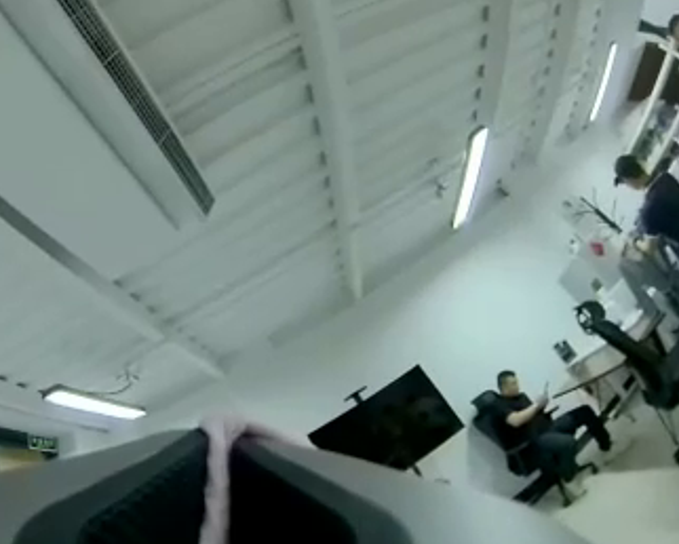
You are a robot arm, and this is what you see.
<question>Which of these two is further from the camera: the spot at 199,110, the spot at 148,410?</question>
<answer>spot at 148,410</answer>
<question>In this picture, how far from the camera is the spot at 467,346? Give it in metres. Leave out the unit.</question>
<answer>3.50</answer>
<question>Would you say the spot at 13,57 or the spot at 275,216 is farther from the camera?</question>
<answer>spot at 275,216</answer>
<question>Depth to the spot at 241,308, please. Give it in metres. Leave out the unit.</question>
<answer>2.90</answer>
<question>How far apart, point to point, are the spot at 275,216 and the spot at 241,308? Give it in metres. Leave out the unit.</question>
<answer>1.08</answer>
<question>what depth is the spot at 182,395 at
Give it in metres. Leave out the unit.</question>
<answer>3.32</answer>
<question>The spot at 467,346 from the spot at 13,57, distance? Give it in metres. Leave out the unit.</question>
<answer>4.07</answer>
